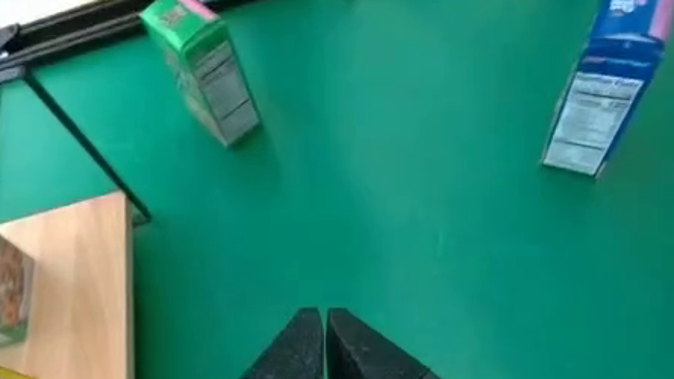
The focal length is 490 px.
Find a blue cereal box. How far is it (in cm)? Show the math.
Position in the image: (615, 68)
Opposite edges: (582, 55), (648, 81)
Span in the image = √((648 − 582)² + (81 − 55)²) = 71 px
Real span ≈ 4.0 cm
Distance from the camera = focal length × real span / span in the image = 490 × 4.0 / 71 = 27.6 cm
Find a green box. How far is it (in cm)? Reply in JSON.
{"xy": [188, 31], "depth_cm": 36.8}
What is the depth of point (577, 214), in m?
0.366
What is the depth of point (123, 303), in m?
0.364
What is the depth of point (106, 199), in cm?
41.3
